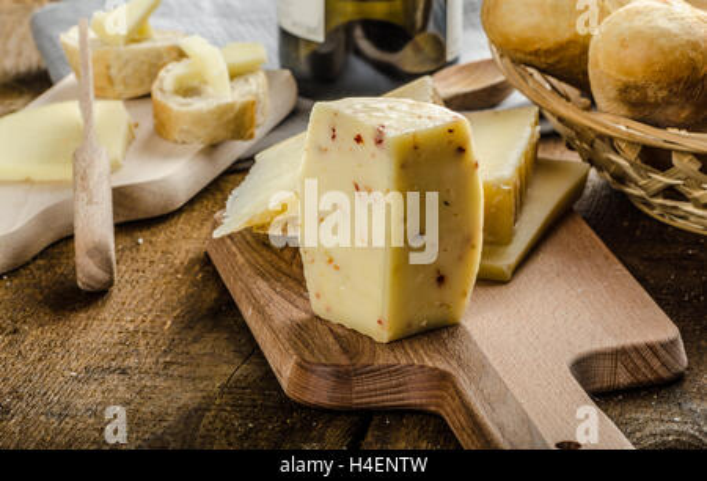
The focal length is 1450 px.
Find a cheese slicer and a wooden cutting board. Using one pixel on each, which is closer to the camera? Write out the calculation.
Cheese slicer: at (93, 189), depth ≈ 56.6 cm
Wooden cutting board: at (481, 356), depth ≈ 48.1 cm
Depths: 48.1 < 56.6
Answer: wooden cutting board
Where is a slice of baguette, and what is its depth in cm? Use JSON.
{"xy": [124, 62], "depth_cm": 68.1}
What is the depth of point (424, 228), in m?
0.473
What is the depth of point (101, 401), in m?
0.484
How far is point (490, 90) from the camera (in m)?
0.690
